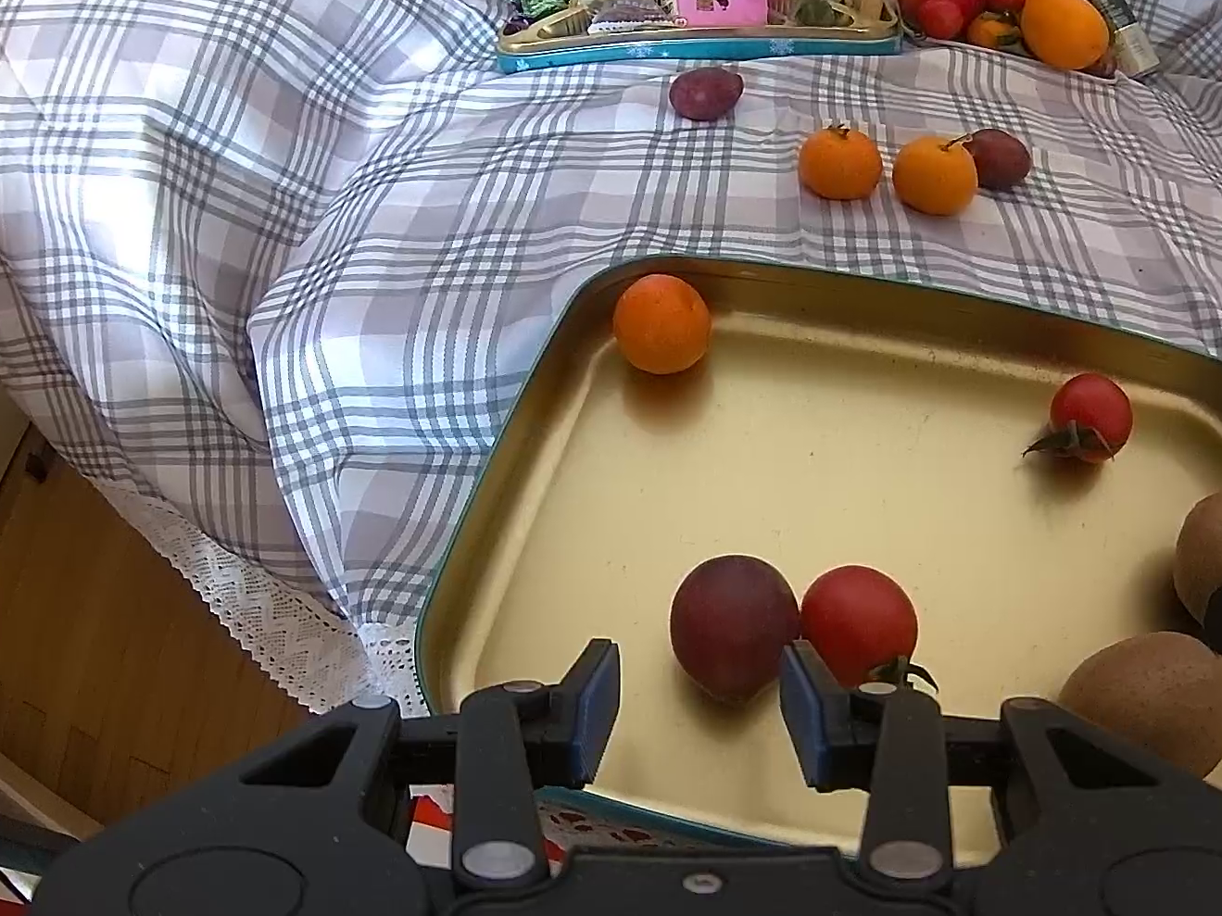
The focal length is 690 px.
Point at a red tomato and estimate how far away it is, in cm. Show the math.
Pixel: (859, 624)
Opposite edges: (822, 574), (893, 664)
Size in pixels = √((893 − 822)² + (664 − 574)²) = 115 px
Actual size ≈ 3.3 cm
Distance from the camera = focal length × actual size / size in pixels = 690 × 3.3 / 115 = 19.8 cm
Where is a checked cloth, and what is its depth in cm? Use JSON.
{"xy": [236, 170], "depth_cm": 31.2}
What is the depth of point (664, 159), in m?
0.354
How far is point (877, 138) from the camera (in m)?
0.360
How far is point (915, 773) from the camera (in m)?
0.077
